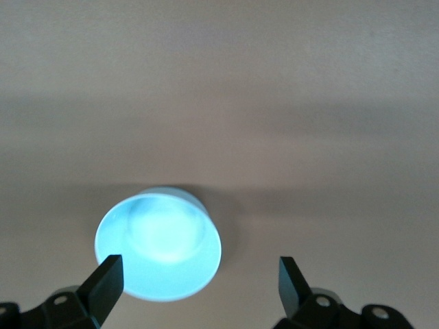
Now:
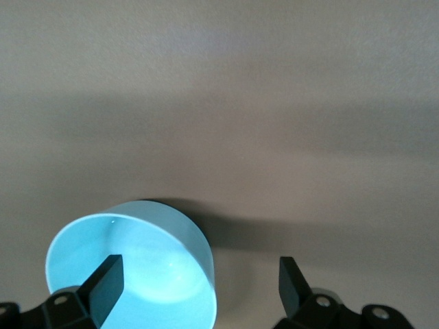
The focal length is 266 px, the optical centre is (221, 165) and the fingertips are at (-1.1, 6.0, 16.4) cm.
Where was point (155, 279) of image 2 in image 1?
[168, 244]
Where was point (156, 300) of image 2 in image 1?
[168, 261]
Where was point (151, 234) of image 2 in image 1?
[166, 209]
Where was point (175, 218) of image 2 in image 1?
[185, 194]
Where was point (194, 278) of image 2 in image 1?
[197, 239]
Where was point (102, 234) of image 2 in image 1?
[126, 212]
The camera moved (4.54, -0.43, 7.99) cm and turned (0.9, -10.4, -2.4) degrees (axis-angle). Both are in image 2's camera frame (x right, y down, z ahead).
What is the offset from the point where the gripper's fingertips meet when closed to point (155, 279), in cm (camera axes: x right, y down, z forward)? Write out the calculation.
In image 1: (168, 244)
Lens distortion: small
Corrected for the turn = (168, 244) rotated by (-0.9, 10.4, 2.4) degrees = (214, 246)
Disparity in x = 214 − 155 = 59 px
Pixels from centre = 214 − 221 = -7 px
Depth = (focal length × move right − pixels from centre × move ahead) / disparity = (266 × 4.54 − (-7) × 7.99) / 59 = (1207.64 − (-55.93)) / 59 = 1263.57 / 59 = 21.4 cm
Right of the camera = (x − centre x) × depth / focal length = (155 − 221) × 21.4 / 266 = -5.3 cm
Down from the camera = (y − centre y) × depth / focal length = (279 − 165) × 21.4 / 266 = 9.2 cm
From the fingertips = (right, down, depth) − fingertips = (-5.3, 9.2, 21.4) − (-1.1, 6.0, 16.4) = (-4.2, 3.2, 5.0) cm
Is that point where the fingertips would close? no
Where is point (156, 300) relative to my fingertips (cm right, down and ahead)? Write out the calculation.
In image 1: (168, 261)
Lens distortion: small
Corrected for the turn = (168, 261) rotated by (-0.9, 10.4, 2.4) degrees = (213, 262)
Disparity in x = 213 − 156 = 57 px
Pixels from centre = 213 − 221 = -8 px
Depth = (focal length × move right − pixels from centre × move ahead) / disparity = (266 × 4.54 − (-8) × 7.99) / 57 = (1207.64 − (-63.92)) / 57 = 1271.56 / 57 = 22.3 cm
Right of the camera = (x − centre x) × depth / focal length = (156 − 221) × 22.3 / 266 = -5.4 cm
Down from the camera = (y − centre y) × depth / focal length = (300 − 165) × 22.3 / 266 = 11.3 cm
From the fingertips = (right, down, depth) − fingertips = (-5.4, 11.3, 22.3) − (-1.1, 6.0, 16.4) = (-4.3, 5.3, 5.9) cm
Is that point where the fingertips would close? no
